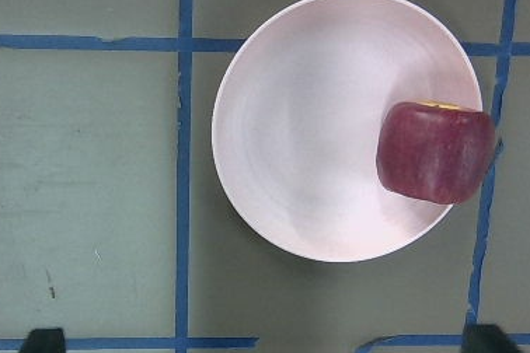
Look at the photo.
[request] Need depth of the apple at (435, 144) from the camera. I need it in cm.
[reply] about 42.8 centimetres
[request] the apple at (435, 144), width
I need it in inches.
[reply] about 2.9 inches
